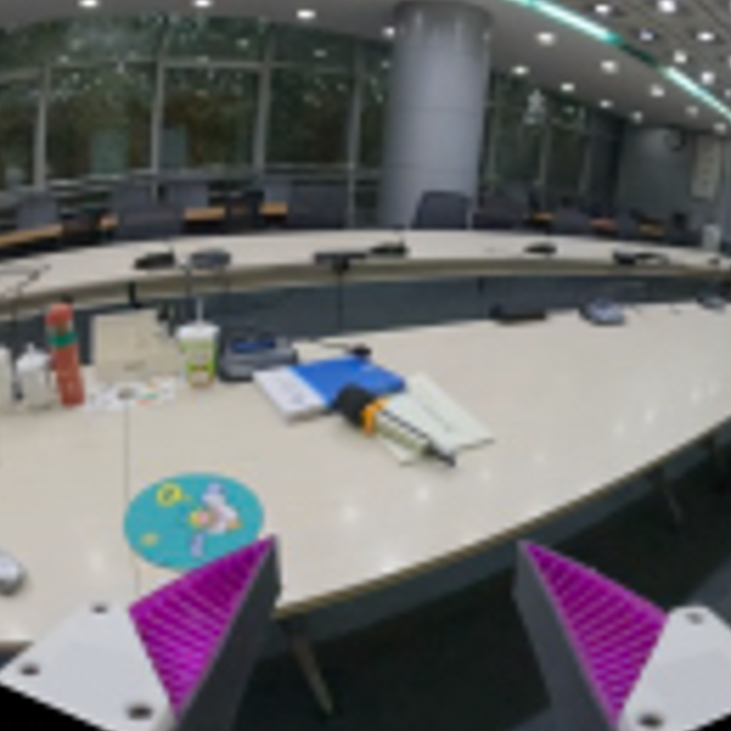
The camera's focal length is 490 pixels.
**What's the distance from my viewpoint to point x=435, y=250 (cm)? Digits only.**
283.3

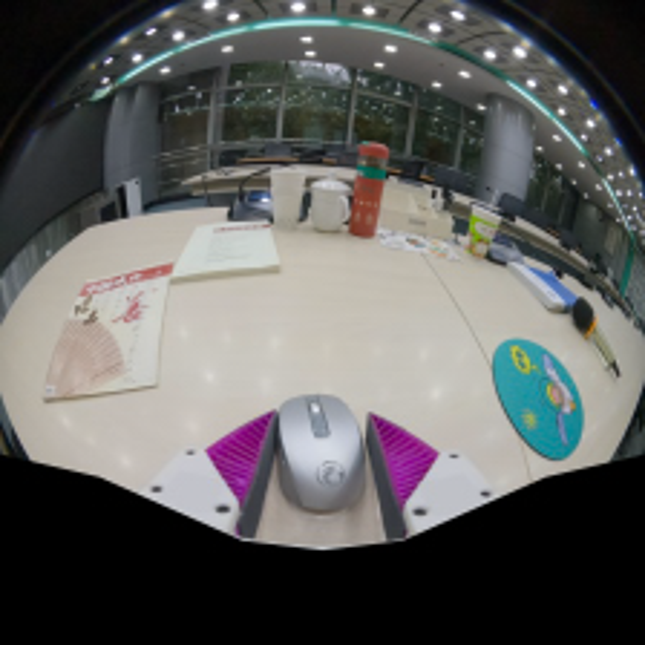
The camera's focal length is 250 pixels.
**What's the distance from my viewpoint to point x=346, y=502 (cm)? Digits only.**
12.9

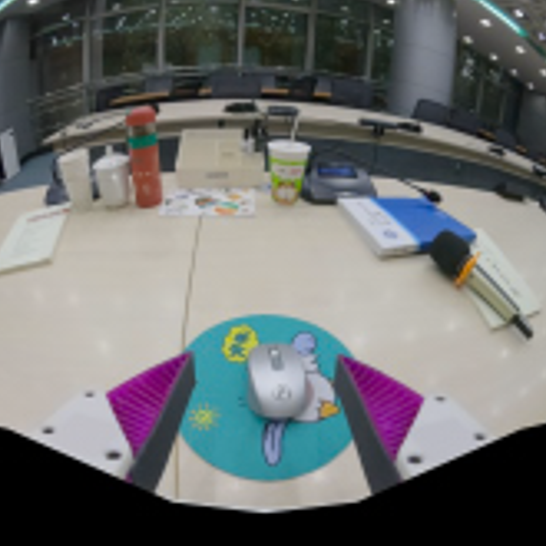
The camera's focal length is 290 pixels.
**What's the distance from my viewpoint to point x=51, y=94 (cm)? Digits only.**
314.6

